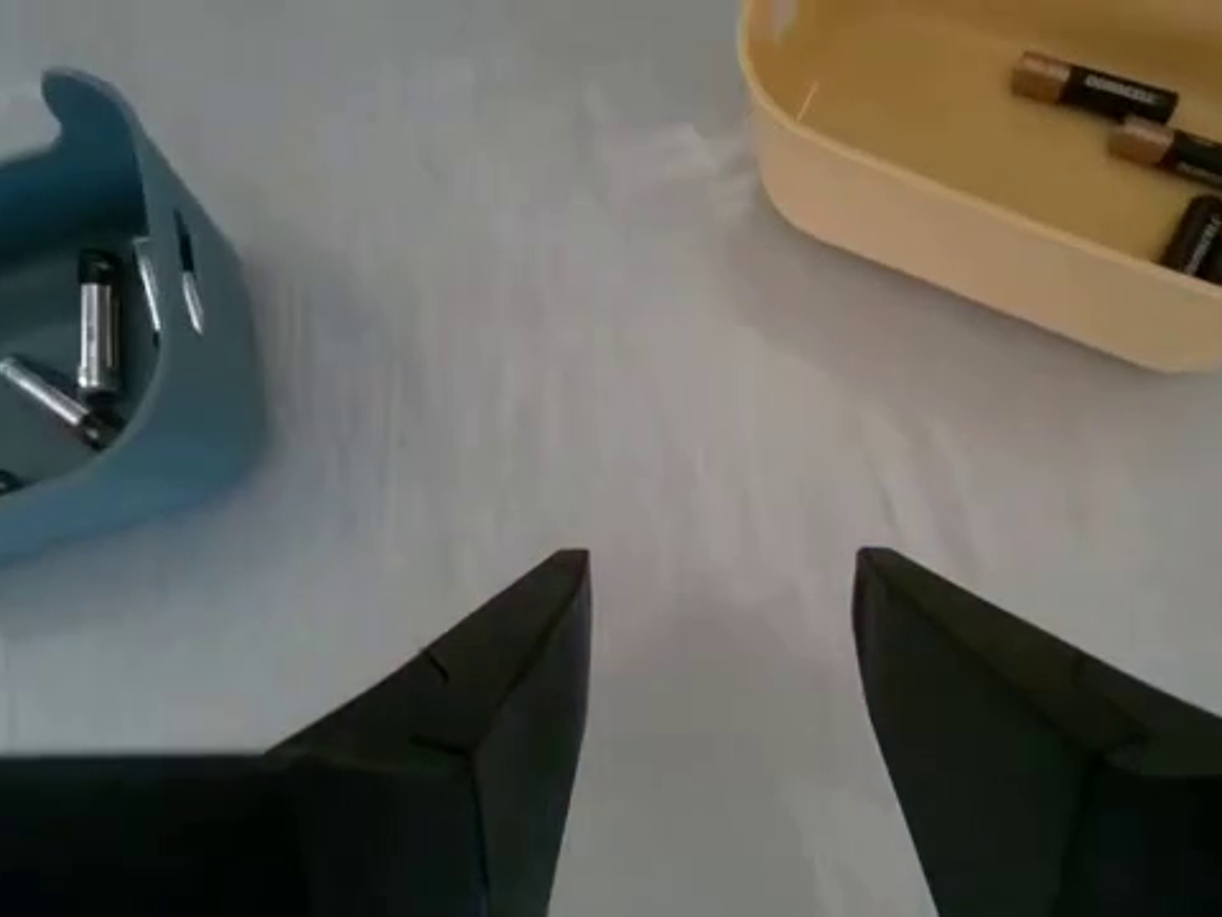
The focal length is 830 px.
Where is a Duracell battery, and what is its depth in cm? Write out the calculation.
Position in the image: (1050, 80)
Edges: (1014, 70), (1171, 114)
Size in the image = √((1171 - 1014)² + (114 - 70)²) = 163 px
Real size ≈ 4.4 cm
Depth = focal length × real size / size in the image = 830 × 4.4 / 163 = 22.4 cm
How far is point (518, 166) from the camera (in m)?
0.25
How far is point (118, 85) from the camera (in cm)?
26.5
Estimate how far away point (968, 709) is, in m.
0.07
